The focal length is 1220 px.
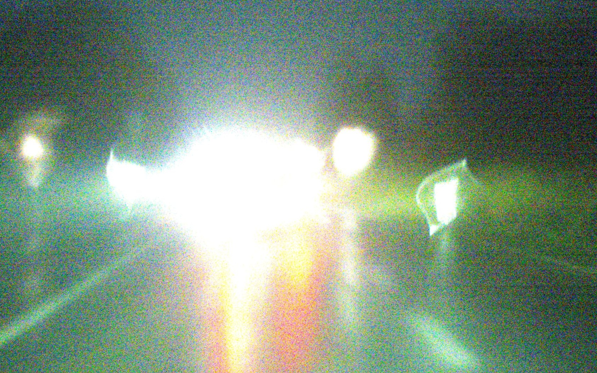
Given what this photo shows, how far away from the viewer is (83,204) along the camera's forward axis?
54.4 meters

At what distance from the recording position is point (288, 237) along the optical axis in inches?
954

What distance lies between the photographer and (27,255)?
5412 centimetres

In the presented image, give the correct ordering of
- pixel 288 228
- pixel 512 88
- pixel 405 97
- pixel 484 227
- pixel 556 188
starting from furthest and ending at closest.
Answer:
1. pixel 405 97
2. pixel 512 88
3. pixel 556 188
4. pixel 484 227
5. pixel 288 228

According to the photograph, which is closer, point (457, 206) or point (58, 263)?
point (457, 206)

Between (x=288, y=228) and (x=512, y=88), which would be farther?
(x=512, y=88)

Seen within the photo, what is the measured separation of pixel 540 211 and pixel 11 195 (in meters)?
26.0

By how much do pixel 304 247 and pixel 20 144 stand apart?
3236cm

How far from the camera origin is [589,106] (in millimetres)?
36605

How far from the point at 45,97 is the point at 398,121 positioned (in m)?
15.7

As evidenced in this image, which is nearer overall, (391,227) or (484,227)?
(484,227)

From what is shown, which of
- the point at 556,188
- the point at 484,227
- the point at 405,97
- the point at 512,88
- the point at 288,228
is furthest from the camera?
the point at 405,97

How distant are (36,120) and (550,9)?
2619 centimetres

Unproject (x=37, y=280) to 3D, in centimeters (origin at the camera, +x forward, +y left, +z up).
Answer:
(5408, 1157, -413)

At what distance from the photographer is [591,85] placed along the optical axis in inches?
1418

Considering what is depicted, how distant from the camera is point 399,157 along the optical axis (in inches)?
2142

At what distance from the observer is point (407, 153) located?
54.3 meters

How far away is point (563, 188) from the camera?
125 feet

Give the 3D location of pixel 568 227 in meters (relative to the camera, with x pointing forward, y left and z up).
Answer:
(32.35, -7.11, -1.08)

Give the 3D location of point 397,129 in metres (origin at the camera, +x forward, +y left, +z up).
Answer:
(54.35, -4.40, 2.53)

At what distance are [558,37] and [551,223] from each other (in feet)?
21.0

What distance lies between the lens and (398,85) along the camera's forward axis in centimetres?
5428

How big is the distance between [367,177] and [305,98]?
4.43 m
